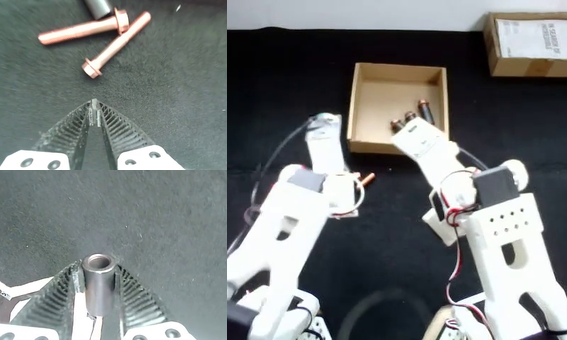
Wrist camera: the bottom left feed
need width of the dark sleeve seen at <99, 287>
[A] 3.2 centimetres [B] 5.9 centimetres [C] 1.8 centimetres
Answer: [C] 1.8 centimetres
Determine the length of the dark sleeve seen at <99, 287>.
[A] 2.4 centimetres [B] 4.1 centimetres
Answer: [B] 4.1 centimetres
Give the depth of the dark sleeve seen at <99, 287> relative to the camera.
[A] 12.2 centimetres [B] 7.3 centimetres [C] 20.3 centimetres
Answer: [A] 12.2 centimetres
